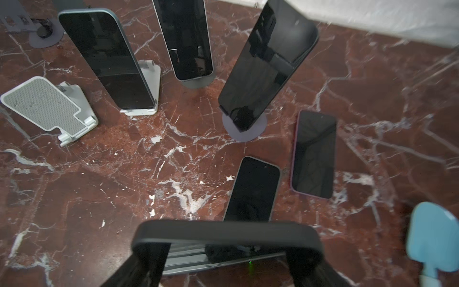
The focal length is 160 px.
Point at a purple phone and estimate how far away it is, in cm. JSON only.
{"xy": [314, 154], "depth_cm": 29.0}
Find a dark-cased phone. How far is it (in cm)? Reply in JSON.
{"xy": [252, 191], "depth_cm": 27.3}
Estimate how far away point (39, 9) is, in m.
0.416
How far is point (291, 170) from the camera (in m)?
0.289
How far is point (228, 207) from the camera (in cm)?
26.7
